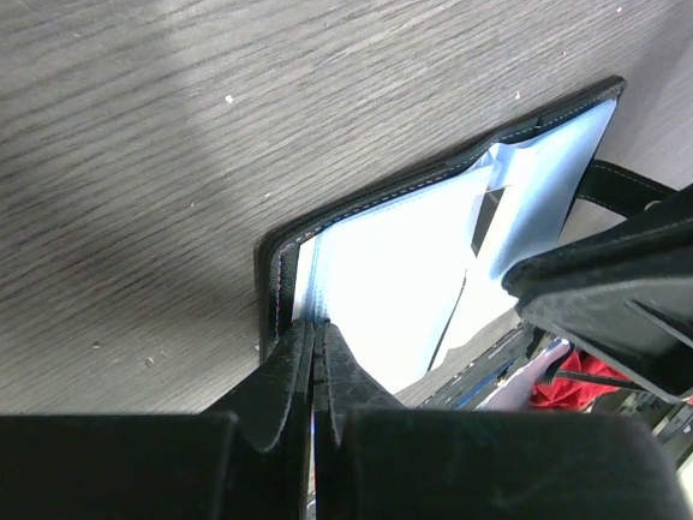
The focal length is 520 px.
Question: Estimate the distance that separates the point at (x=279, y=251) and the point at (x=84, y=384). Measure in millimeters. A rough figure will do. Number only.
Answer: 50

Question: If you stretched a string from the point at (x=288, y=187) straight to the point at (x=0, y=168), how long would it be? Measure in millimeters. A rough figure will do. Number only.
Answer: 55

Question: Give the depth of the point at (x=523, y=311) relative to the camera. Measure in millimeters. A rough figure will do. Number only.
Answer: 202

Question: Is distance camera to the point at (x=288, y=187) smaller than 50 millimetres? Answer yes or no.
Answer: no

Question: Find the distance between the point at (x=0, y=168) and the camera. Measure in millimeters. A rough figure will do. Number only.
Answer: 67

